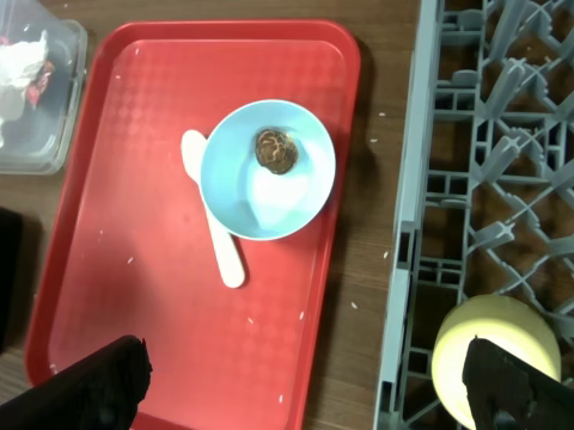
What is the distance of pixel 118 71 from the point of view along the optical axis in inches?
17.43

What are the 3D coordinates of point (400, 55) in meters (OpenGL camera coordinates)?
(0.104, 0.147, -0.350)

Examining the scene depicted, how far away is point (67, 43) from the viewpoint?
18.01 inches

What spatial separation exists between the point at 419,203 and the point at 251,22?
0.851 ft

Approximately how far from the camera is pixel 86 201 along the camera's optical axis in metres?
0.430

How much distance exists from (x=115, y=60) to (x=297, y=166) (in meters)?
0.258

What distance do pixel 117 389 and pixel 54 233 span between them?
1.303 feet

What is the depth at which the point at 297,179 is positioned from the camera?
14.04 inches

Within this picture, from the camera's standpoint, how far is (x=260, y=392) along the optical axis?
13.45 inches

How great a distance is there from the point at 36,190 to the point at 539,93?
0.518 meters

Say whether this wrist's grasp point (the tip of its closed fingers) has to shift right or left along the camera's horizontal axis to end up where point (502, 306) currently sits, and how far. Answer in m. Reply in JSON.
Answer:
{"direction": "right", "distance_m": 0.125}

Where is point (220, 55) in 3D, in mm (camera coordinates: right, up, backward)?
(-69, 166, -405)

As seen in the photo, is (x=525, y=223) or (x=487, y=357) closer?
(x=487, y=357)

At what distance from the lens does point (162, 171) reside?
406 mm

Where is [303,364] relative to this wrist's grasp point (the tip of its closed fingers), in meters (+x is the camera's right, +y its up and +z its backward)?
(0.010, -0.092, -0.233)

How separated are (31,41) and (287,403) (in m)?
0.464

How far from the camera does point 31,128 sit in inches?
18.30

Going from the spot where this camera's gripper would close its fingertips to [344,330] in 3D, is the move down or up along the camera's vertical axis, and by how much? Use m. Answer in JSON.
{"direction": "down", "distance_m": 0.064}

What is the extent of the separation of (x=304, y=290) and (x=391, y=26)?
0.257 meters

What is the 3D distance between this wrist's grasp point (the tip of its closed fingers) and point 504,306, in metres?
0.183

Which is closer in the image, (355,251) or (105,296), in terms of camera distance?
(355,251)

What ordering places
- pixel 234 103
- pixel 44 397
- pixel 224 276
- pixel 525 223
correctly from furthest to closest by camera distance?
pixel 234 103, pixel 224 276, pixel 525 223, pixel 44 397

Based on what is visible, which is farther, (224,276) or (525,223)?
(224,276)

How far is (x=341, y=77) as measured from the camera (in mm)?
362

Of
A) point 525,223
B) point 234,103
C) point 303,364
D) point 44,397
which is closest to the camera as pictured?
point 44,397

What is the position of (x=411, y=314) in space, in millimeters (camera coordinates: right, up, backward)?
(98, -78, -299)

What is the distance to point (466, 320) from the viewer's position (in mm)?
196
